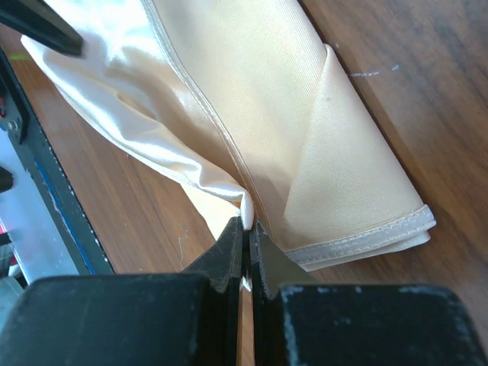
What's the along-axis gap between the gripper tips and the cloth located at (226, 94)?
around 5.6 centimetres

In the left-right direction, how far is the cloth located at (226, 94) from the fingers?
1.1 centimetres to the left

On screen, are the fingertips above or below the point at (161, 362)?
above

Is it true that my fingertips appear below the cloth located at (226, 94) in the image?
yes

